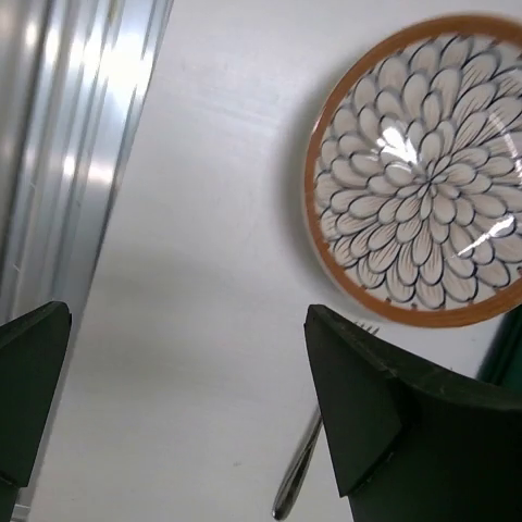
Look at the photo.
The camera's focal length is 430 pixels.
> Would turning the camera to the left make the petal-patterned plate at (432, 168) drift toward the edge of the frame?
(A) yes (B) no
A
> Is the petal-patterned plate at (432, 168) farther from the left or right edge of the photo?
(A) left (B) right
A
